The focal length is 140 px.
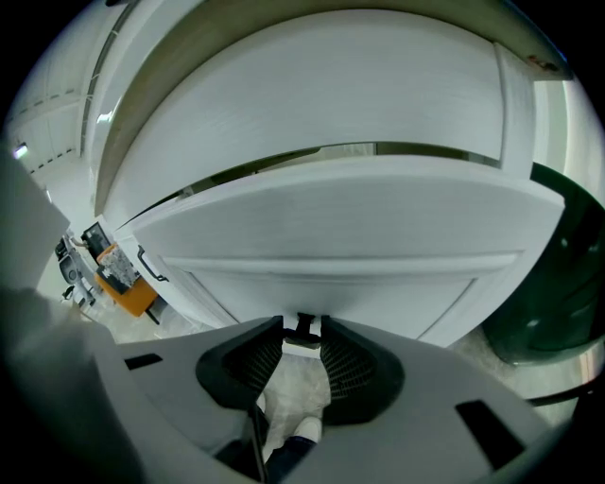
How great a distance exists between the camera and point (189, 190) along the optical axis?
0.387ft

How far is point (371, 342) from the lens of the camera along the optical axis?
6.3cm

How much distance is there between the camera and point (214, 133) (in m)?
0.08

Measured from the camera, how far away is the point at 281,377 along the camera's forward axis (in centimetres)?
43.6

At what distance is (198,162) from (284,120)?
3.24 inches

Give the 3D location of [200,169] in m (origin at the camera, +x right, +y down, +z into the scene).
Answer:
(-0.088, -0.067, 0.099)

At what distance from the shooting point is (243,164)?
0.299ft

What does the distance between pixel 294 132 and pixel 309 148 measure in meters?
0.01

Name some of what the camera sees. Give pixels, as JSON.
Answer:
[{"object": "drawer", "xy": [331, 217]}]

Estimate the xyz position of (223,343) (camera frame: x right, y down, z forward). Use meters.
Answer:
(-0.040, 0.050, 0.059)

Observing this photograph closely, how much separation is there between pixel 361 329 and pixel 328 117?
0.13 m

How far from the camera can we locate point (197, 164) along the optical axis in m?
0.10

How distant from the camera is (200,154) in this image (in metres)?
0.09

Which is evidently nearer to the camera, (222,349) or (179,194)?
(222,349)

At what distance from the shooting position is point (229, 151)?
0.284 feet

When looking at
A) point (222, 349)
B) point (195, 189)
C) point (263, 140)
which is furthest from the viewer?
point (195, 189)

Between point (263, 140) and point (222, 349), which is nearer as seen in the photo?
point (222, 349)

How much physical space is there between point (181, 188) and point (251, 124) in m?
0.10
